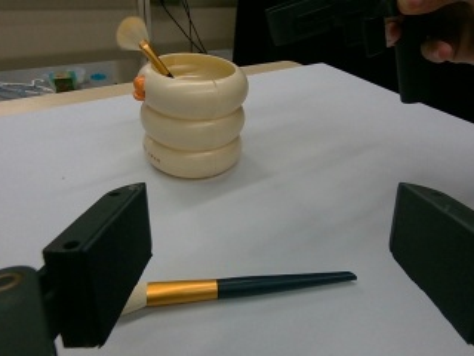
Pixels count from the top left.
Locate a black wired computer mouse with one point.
I can't see the black wired computer mouse here.
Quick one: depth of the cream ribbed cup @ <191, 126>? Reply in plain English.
Maybe 28.1 cm.
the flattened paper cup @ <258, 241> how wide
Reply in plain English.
The camera can't see the flattened paper cup from here.
